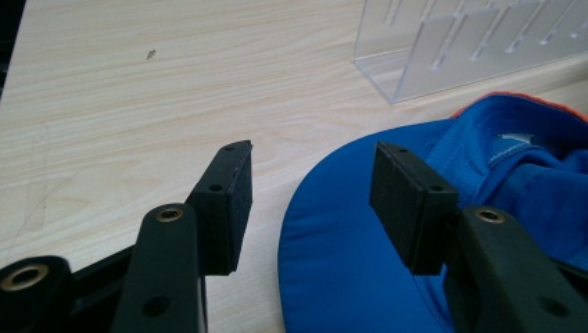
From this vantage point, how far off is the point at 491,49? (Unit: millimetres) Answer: roughly 235 millimetres
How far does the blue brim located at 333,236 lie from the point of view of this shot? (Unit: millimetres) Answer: roughly 160 millimetres
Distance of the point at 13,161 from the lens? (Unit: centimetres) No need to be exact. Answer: roughly 19 centimetres
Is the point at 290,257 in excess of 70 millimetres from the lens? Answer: yes
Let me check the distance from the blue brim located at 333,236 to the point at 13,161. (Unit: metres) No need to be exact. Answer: roughly 0.21 metres
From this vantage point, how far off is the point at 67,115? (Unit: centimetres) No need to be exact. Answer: roughly 22 centimetres
